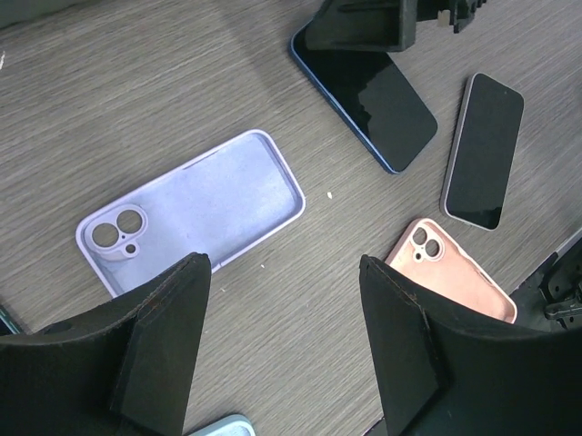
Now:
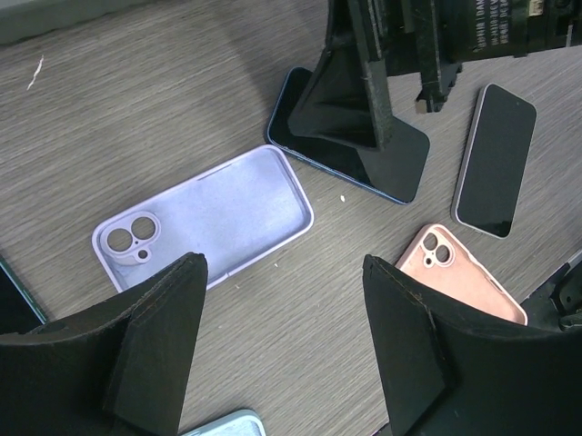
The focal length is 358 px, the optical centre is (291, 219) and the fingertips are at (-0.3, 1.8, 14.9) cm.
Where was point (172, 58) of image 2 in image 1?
[146, 52]
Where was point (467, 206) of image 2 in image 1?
[456, 198]
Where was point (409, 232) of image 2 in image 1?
[398, 228]
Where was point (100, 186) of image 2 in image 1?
[74, 191]
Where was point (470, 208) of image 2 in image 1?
[459, 200]
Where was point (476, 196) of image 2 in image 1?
[465, 188]
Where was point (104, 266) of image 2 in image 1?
[90, 263]
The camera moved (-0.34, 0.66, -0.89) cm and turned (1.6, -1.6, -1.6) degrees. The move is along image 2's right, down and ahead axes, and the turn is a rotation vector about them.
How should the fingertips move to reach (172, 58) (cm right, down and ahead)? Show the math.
In image 1: (146, 52)
Lens distortion: small
With the camera's turn undone = (146, 52) rotated by (-1.6, 1.6, 1.6) degrees = (164, 62)
Shift in x = 164 - 172 = -8 px, too small to triangulate
Estimated depth: about 26.5 cm
Right of the camera: about -8.9 cm
Down from the camera: about -12.1 cm
Offset = (right, down, depth) - fingertips = (-8.9, -12.1, 26.5) - (-0.3, 1.8, 14.9) = (-8.6, -13.9, 11.6) cm
If I closed now, would that point be between the fingertips? no
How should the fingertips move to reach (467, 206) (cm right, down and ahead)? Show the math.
In image 1: (456, 198)
Lens distortion: small
With the camera's turn undone = (456, 198) rotated by (-1.6, 1.6, 1.6) degrees = (468, 213)
Shift in y = 213 - 206 = 7 px, too small to triangulate
Estimated depth: about 33.7 cm
Right of the camera: about 16.7 cm
Down from the camera: about -1.3 cm
Offset = (right, down, depth) - fingertips = (16.7, -1.3, 33.7) - (-0.3, 1.8, 14.9) = (17.0, -3.1, 18.8) cm
If I closed now, would that point be between the fingertips? no
